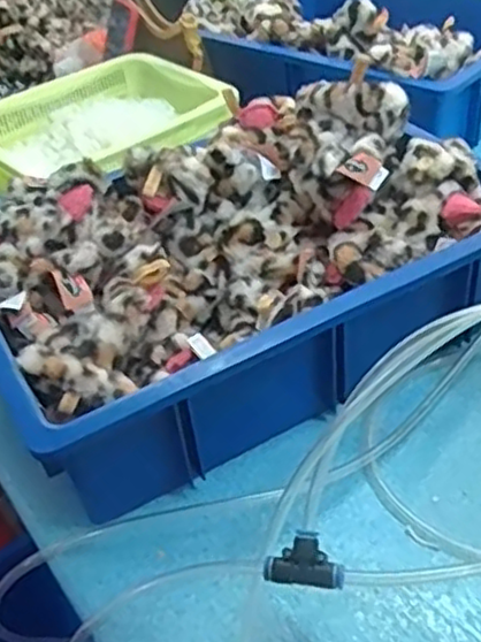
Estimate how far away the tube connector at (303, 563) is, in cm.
44.0
